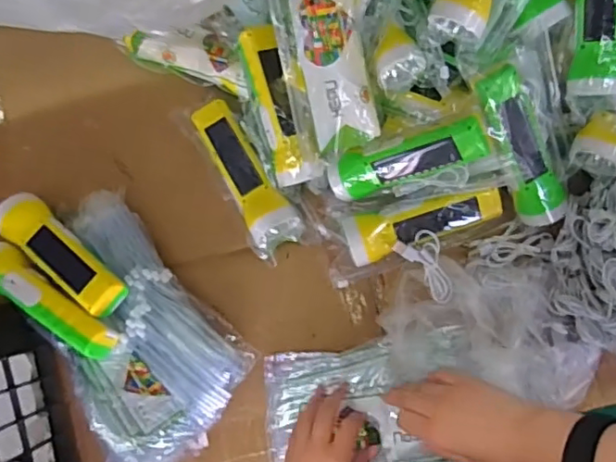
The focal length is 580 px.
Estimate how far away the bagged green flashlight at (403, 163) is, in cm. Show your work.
Edge pixels: (332, 190), (490, 141)
True size ≈ 16.9 cm
Size in the image = √((490 - 332)² + (190 - 141)²) = 165 px
Depth = focal length × true size / size in the image = 580 × 16.9 / 165 = 59.4 cm
